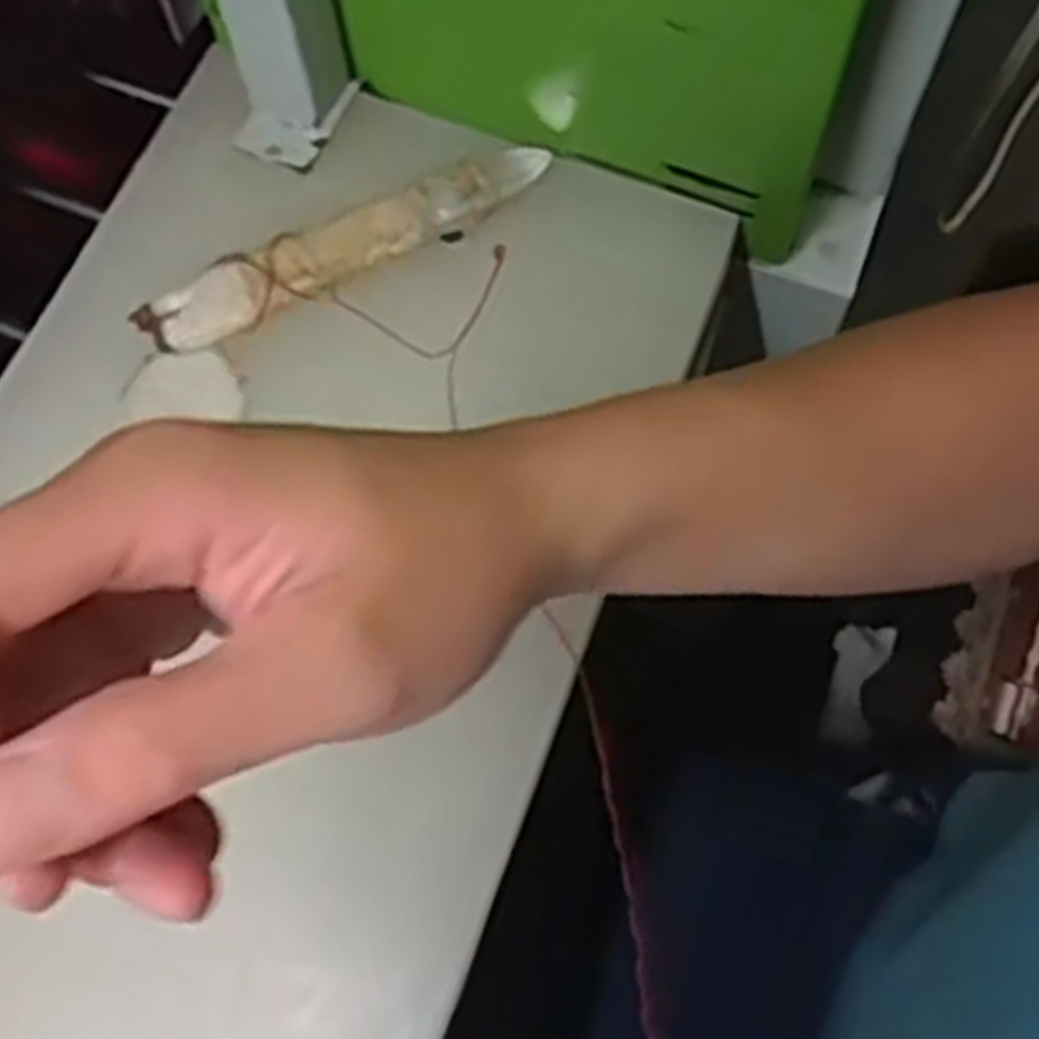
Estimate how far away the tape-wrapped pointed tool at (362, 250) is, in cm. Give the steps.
Edge pixels: (146, 336), (545, 152)
Physical size across the line of sight ≈ 17.3 cm
Size in the image = √((545 - 146)² + (336 - 152)²) = 439 px
Focal length ≈ 1370 px
Distance = focal length · physical size / size in the image = 1370 · 17.3 / 439 = 54.0 cm
